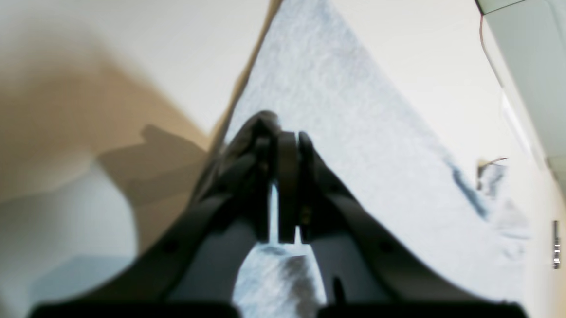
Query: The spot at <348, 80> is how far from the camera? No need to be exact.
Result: about 23 centimeters
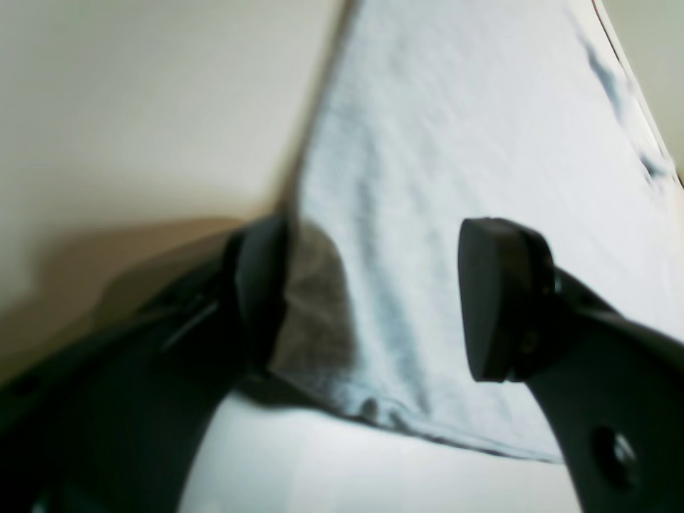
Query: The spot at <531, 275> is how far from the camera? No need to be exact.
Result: about 8 centimeters
